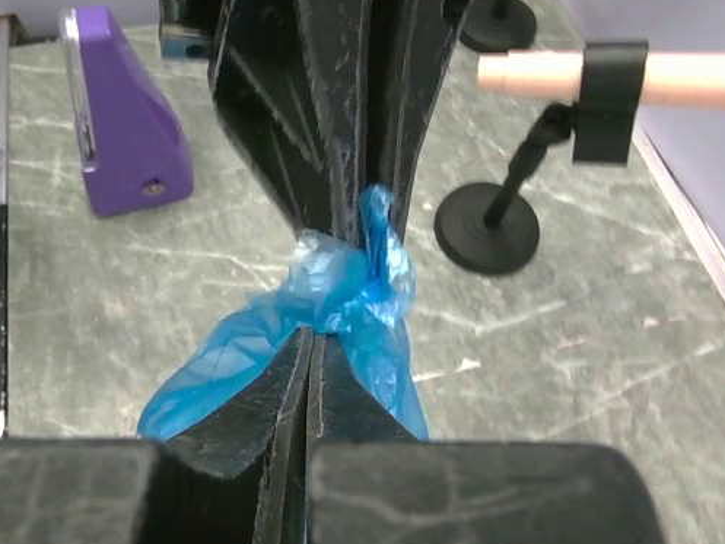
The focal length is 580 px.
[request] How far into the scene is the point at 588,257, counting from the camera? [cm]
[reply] 61.6 cm.
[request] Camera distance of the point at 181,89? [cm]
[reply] 66.7 cm.
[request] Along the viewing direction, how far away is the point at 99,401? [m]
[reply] 0.501 m.
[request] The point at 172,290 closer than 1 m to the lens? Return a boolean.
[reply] True
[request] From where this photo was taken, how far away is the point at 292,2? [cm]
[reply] 14.9 cm.
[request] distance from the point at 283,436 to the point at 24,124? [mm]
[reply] 687 mm.
